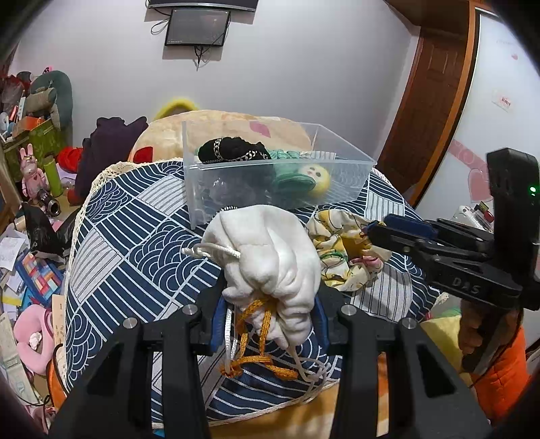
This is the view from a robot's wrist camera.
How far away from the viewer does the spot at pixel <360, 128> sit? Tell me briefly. The spot at pixel <360, 128> sits about 75.3 inches away.
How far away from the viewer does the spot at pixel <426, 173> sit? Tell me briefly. The spot at pixel <426, 173> sits about 42.5 inches away.
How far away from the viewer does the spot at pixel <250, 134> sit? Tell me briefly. The spot at pixel <250, 134> sits about 13.2 inches away.
